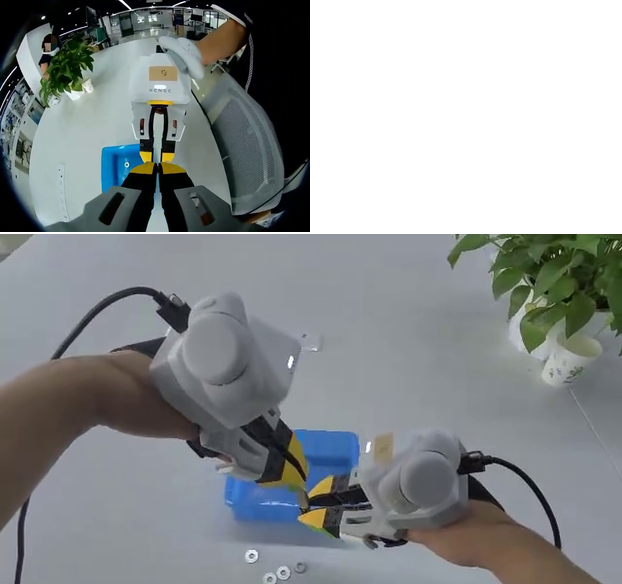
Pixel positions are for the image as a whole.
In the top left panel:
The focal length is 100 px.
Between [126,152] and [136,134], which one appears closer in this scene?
[136,134]

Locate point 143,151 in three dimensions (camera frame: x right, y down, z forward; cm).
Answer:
(-2.2, 5.7, 16.2)

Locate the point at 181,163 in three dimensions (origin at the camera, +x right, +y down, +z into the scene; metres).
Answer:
(0.065, 0.129, 0.253)

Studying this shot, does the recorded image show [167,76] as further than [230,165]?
No

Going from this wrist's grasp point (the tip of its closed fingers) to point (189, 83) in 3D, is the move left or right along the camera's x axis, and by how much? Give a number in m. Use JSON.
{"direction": "right", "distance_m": 0.031}

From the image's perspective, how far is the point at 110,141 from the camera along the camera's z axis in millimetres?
308

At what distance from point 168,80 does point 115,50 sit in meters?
1.301

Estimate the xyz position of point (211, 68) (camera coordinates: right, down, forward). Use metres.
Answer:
(1.236, -1.084, 1.904)

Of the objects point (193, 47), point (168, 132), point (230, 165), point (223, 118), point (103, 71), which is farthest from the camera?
point (103, 71)

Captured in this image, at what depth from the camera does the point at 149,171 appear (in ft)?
0.288

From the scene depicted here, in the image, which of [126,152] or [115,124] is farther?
[115,124]

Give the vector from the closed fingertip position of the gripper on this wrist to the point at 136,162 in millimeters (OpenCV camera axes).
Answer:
(-61, 69, 146)

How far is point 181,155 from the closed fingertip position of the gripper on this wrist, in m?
0.171

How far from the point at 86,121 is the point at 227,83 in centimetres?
56.1

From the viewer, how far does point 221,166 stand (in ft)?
0.744

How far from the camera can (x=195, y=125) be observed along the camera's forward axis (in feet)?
1.040

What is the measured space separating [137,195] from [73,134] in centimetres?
45.5

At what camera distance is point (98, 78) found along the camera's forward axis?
0.572m

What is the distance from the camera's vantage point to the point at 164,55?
0.088 m

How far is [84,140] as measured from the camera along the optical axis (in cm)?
31.4

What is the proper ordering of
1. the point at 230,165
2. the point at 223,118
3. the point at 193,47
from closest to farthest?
the point at 193,47
the point at 230,165
the point at 223,118

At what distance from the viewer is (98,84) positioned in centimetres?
52.7

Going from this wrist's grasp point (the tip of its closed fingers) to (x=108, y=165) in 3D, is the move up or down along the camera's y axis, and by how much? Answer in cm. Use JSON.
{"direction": "down", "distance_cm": 7.8}

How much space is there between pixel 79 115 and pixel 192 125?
498 millimetres

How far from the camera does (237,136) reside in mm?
234

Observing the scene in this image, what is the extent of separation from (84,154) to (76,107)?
301 mm

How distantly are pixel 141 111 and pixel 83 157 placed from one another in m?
0.309
